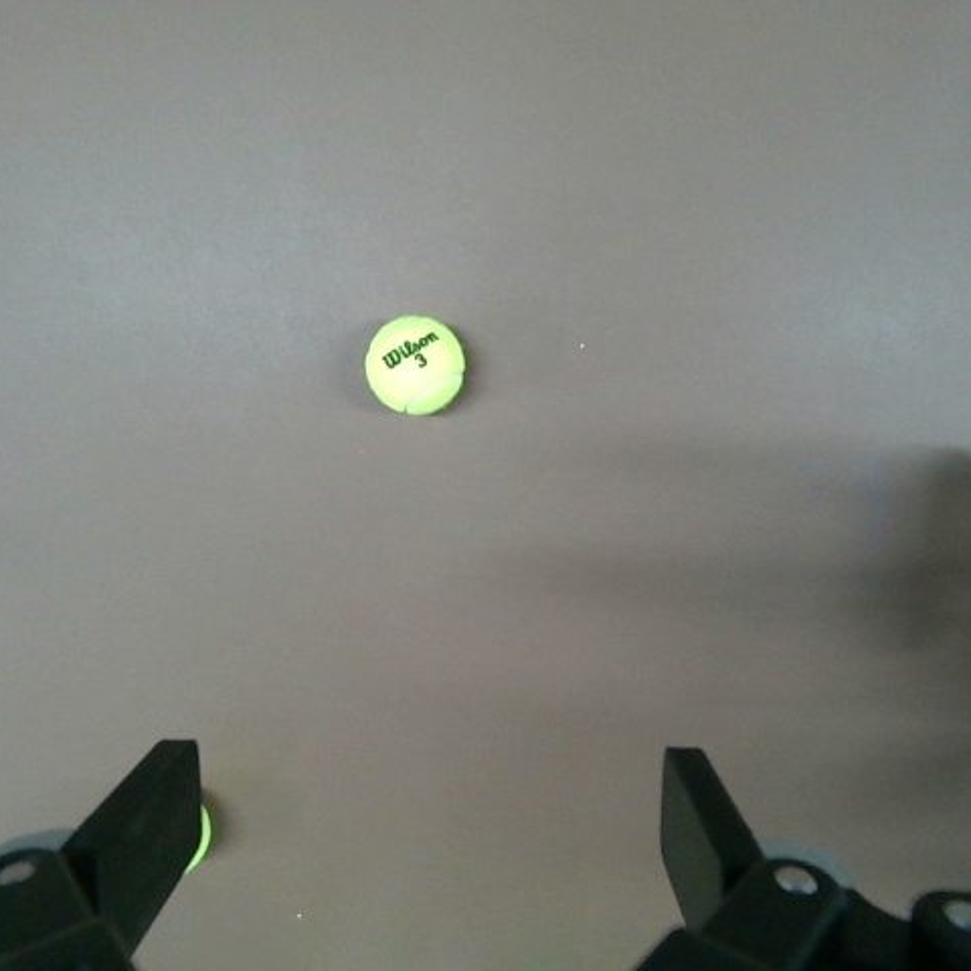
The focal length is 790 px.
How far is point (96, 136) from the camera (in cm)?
55.8
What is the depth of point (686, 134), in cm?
55.8
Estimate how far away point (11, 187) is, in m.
0.564
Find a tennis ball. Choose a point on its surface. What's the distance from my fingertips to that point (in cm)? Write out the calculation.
Where the fingertips would meet: pixel (432, 790), depth ≈ 16.4 cm
Tennis ball: pixel (415, 369), depth ≈ 52.3 cm
Forward = object depth − fingertip depth = 52.3 − 16.4 = 35.9 cm
Right of the fingertips ≈ -3.4 cm
Down from the fingertips ≈ -14.6 cm
Distance = √(forward² + right² + down²) = √(35.9² + (-3.4)² + (-14.6)²) = 38.9 cm
